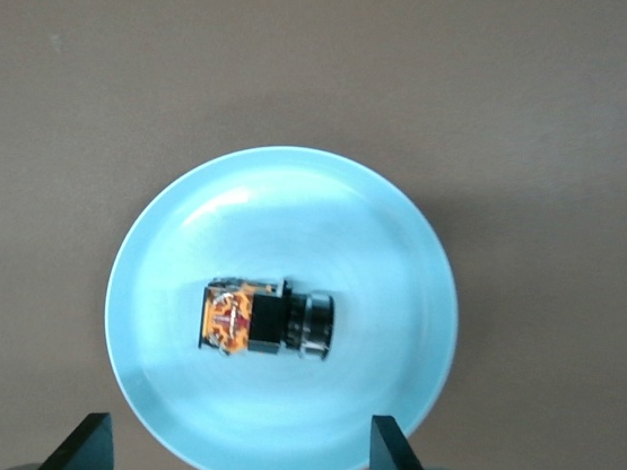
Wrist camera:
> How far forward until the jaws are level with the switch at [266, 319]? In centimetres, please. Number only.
5.4
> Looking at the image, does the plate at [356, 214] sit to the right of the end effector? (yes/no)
yes
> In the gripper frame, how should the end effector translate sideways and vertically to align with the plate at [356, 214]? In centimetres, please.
5.6 to the right; 8.8 up
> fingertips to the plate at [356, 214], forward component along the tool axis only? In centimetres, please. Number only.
7.6
